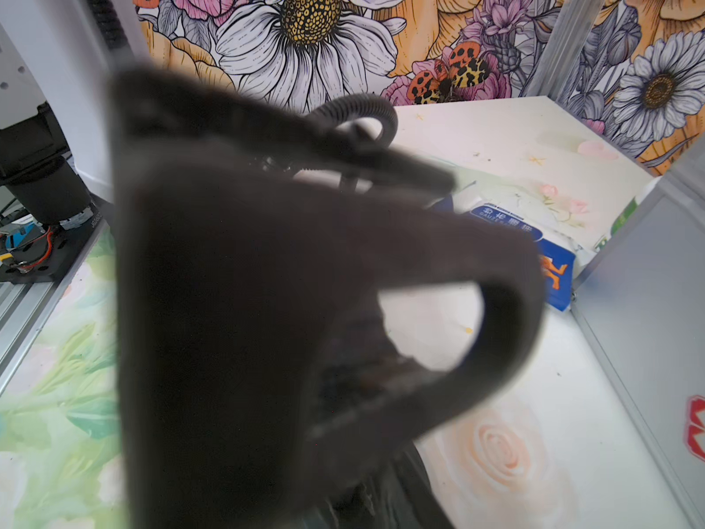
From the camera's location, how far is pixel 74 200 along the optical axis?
1.042 ft

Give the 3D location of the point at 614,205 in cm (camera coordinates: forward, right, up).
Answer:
(38.8, 30.9, 6.5)

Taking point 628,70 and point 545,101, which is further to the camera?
point 545,101

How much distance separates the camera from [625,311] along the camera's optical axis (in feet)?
0.749

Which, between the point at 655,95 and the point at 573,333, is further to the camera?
the point at 655,95

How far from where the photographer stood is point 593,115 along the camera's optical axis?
1.787 ft

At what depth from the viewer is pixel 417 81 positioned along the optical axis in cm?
58.4

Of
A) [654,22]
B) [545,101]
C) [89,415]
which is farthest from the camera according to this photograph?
[545,101]

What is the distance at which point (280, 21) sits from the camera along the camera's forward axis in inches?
19.29

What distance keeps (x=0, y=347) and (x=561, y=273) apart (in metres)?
0.504

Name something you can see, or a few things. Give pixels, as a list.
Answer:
- black microphone clip (275, 298)

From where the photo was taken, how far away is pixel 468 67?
0.583m

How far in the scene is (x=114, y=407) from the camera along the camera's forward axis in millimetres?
210

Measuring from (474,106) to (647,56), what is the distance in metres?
0.216

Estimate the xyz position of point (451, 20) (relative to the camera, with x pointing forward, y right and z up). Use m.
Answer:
(0.530, 0.161, 0.379)

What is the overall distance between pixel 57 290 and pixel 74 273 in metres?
0.022

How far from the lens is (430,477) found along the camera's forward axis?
0.643ft

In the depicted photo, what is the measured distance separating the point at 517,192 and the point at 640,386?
251 mm
